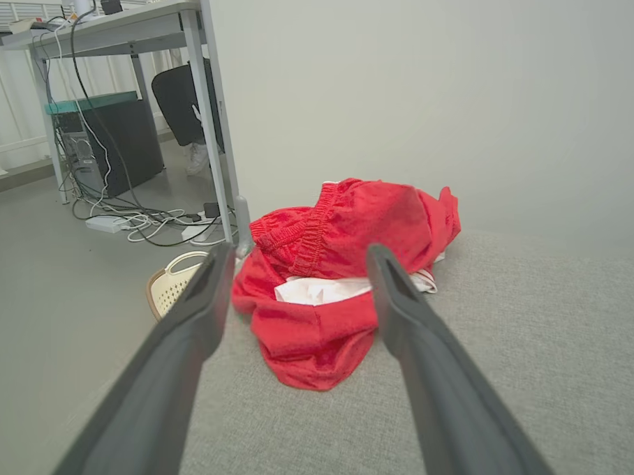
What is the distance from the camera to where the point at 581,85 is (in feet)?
1.852

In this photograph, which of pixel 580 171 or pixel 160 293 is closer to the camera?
pixel 580 171

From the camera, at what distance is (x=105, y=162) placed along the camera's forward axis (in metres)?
1.677

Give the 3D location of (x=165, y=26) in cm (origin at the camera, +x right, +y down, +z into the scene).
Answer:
(-44.8, -62.8, 97.5)

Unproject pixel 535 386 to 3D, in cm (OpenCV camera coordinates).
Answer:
(14.9, 10.2, 23.3)

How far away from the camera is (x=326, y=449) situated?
21.4cm

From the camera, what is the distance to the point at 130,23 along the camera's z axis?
3.273 ft

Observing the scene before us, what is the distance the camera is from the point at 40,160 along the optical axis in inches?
90.45

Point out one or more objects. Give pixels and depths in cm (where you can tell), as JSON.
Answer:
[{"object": "cream basket", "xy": [174, 282]}, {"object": "computer", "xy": [116, 140], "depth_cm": 172.1}, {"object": "grey table", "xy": [563, 352], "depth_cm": 25.5}, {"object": "crumpled red garment", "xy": [347, 220], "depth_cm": 27.7}, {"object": "desk", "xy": [102, 28], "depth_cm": 104.0}]

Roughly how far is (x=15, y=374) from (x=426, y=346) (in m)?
1.100

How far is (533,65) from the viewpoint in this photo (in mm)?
581

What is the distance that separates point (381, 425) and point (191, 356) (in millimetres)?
192

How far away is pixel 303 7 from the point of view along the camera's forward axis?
69.2 cm

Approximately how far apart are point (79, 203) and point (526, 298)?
211.1 centimetres

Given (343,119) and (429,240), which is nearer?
(429,240)

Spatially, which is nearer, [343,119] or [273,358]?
[273,358]

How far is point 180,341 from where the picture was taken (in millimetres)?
71

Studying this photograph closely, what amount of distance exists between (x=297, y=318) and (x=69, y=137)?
188.1 centimetres
